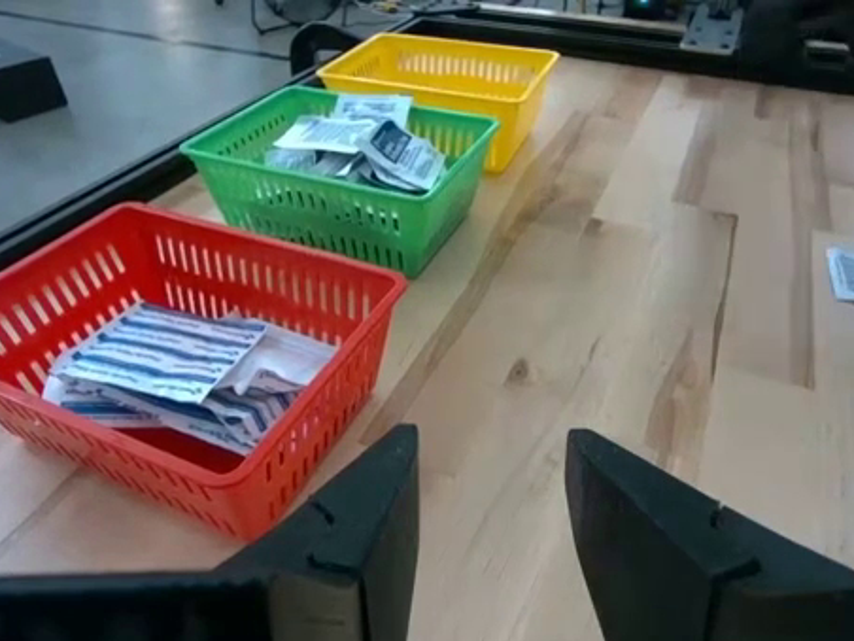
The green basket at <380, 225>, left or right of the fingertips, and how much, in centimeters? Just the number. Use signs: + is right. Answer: -4.2
